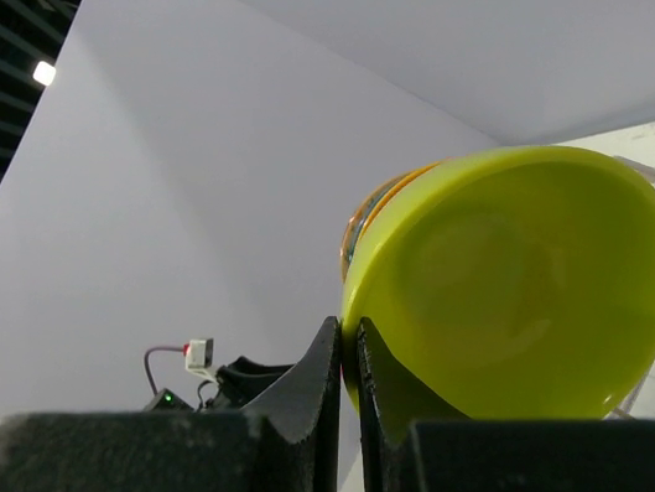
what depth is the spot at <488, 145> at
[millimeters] Estimated at 1050 mm.
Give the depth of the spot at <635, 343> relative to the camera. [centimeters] The depth is 15.8 cm.
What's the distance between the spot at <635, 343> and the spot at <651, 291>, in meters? It comes to 0.019 m.
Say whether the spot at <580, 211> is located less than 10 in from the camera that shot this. yes
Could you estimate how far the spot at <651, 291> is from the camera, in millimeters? It's roughly 152 mm from the lens.
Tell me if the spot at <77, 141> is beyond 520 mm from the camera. yes
